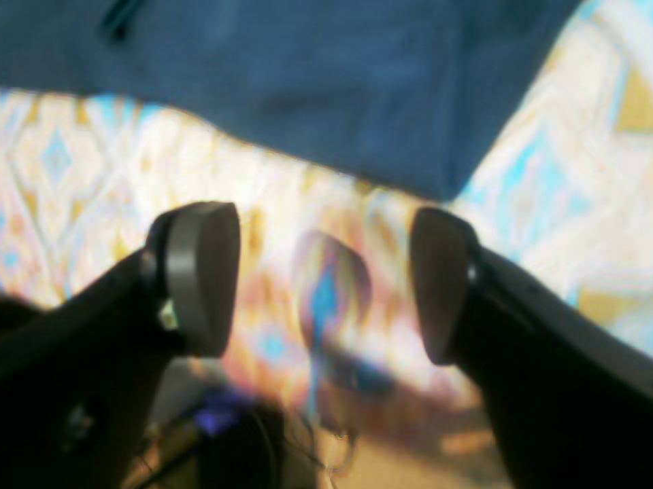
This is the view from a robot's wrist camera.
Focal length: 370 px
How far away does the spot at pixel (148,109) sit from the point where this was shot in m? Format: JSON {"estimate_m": 0.182}
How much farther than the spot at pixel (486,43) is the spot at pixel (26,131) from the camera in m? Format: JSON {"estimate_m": 0.115}
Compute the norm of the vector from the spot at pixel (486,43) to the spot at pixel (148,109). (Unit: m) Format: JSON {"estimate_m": 0.152}
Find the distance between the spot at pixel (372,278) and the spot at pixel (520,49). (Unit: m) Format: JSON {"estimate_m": 0.084}
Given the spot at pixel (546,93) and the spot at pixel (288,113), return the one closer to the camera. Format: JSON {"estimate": "spot at pixel (546,93)"}
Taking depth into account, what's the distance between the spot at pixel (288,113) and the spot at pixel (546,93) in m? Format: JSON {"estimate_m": 0.087}
